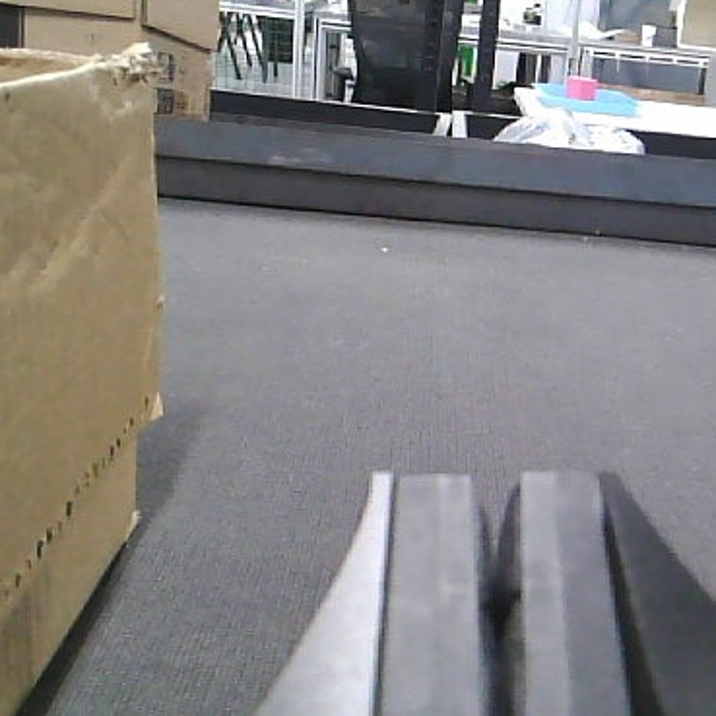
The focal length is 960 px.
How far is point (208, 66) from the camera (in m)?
1.13
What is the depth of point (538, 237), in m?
0.95
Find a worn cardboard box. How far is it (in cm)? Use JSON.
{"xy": [14, 158], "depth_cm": 24.7}
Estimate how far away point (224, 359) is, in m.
0.60
